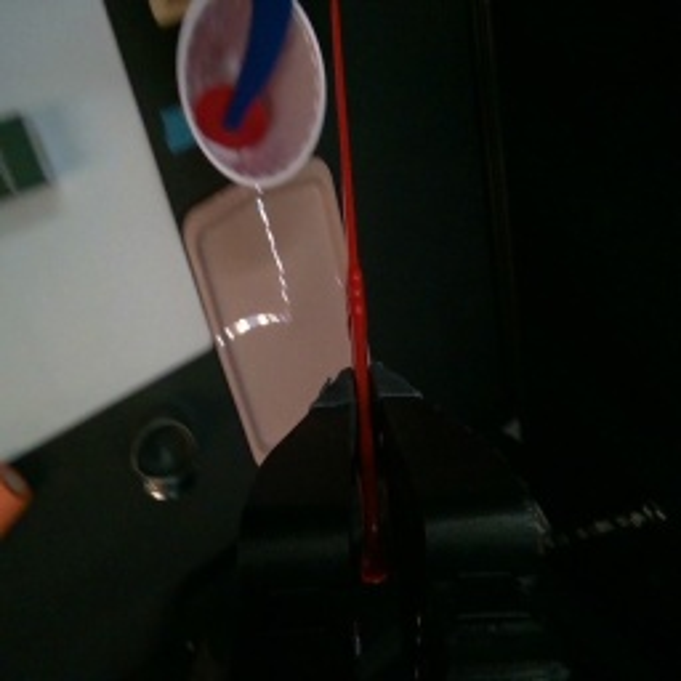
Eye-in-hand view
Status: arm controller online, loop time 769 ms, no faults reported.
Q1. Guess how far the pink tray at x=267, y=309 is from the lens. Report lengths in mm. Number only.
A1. 424

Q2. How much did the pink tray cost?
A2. The photo can't tell me what the tray cost.

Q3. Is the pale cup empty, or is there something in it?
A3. It isn't empty; there is something red and something blue in it.

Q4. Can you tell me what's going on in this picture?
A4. A dark gripper holds a thin red object over a dark surface, with a pink tray, a pale cup, a round metal ring and a large white surface nearby.

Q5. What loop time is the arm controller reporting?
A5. 769 ms

